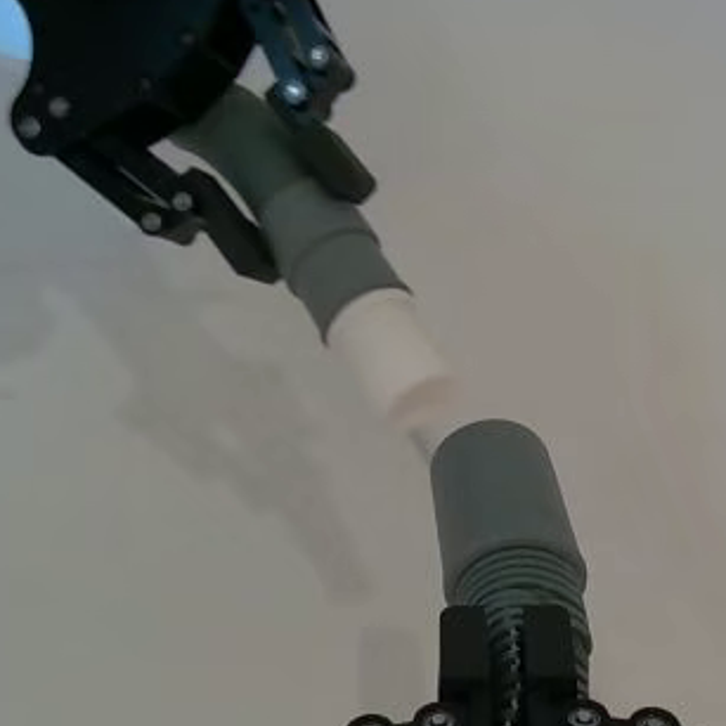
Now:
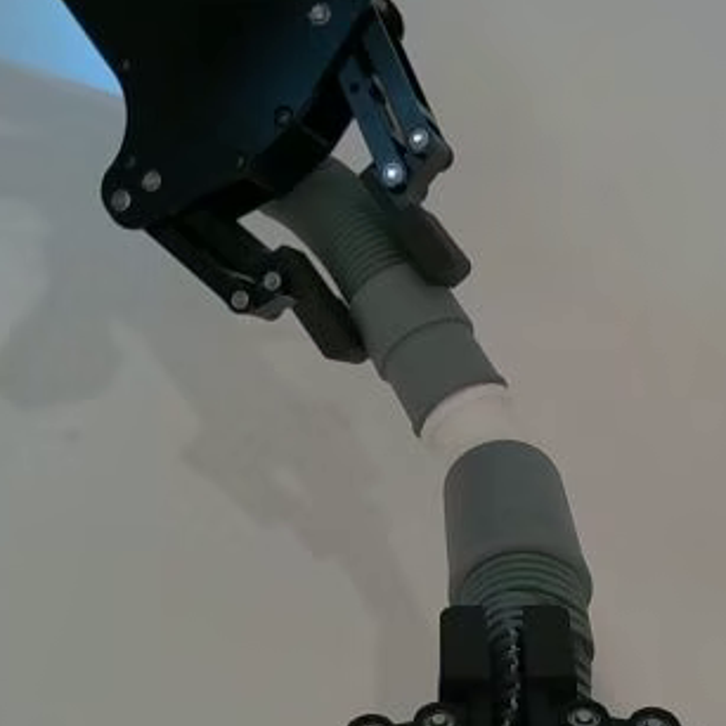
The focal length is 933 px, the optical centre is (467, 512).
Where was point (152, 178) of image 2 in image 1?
[60, 104]
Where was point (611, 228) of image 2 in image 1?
[540, 178]
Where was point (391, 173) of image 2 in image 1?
[293, 91]
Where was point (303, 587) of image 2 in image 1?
[247, 538]
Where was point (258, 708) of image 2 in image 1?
[204, 653]
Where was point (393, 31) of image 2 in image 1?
out of view
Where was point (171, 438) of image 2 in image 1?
[109, 399]
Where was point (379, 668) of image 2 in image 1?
[325, 613]
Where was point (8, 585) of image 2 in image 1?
out of view
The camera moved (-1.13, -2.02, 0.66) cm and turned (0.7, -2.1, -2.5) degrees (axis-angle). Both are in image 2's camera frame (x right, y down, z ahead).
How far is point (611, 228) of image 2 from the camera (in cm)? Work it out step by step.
In image 1: (540, 178)
Lens distortion: small
With the camera's turn undone = (540, 178) rotated by (-0.7, 2.1, 2.5) degrees = (588, 194)
Parallax in y = 194 − 228 = -34 px
Pixels from centre = 194 − 512 = -318 px
Depth = (focal length × move down − pixels from centre × move ahead) / parallax = (933 × (-2.02) − (-318) × 0.66) / (-34) = (-1884.66 − (-209.88)) / (-34) = -1674.78 / (-34) = 49.3 cm
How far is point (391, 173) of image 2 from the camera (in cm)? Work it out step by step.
In image 1: (293, 91)
Lens distortion: small
With the camera's turn undone = (293, 91) rotated by (-0.7, 2.1, 2.5) degrees = (347, 101)
Parallax in y = 101 − 173 = -72 px
Pixels from centre = 101 − 512 = -411 px
Depth = (focal length × move down − pixels from centre × move ahead) / parallax = (933 × (-2.02) − (-411) × 0.66) / (-72) = (-1884.66 − (-271.26)) / (-72) = -1613.4 / (-72) = 22.4 cm
